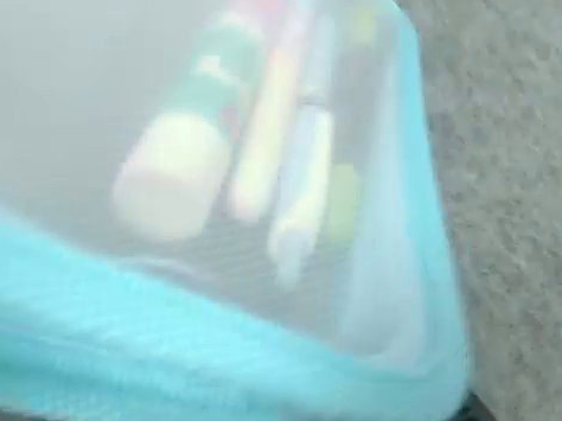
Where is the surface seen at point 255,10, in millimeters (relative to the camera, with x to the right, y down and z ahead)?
(-11, -91, 251)

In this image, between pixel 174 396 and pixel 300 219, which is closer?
pixel 174 396

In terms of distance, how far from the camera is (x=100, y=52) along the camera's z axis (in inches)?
8.05

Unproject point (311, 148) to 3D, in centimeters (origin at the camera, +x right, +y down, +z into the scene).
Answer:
(1.2, -2.5, 21.6)

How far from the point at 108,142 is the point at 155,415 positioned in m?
0.11

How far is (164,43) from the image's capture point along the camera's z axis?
0.22 m

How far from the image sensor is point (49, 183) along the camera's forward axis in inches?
6.67

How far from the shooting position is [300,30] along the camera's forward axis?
257 millimetres

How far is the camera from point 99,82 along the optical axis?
19.7 cm

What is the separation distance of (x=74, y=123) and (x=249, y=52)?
0.274 ft

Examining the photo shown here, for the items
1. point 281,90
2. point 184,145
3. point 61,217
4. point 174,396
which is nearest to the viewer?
point 174,396

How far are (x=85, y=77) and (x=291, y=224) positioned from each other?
0.289 feet

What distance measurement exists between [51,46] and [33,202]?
0.07 meters

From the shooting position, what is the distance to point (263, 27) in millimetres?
247

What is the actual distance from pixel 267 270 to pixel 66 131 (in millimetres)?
79

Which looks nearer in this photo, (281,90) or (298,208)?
(298,208)

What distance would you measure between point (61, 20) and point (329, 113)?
10.7 cm

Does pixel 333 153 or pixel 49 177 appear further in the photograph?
pixel 333 153

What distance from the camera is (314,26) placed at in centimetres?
26.2

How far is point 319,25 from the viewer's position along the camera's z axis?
0.26 m

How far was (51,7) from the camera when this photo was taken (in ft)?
0.69

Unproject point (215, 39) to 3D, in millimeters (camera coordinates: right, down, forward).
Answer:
(-27, -70, 228)

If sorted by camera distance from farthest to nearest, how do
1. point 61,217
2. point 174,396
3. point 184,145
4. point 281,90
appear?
point 281,90, point 184,145, point 61,217, point 174,396
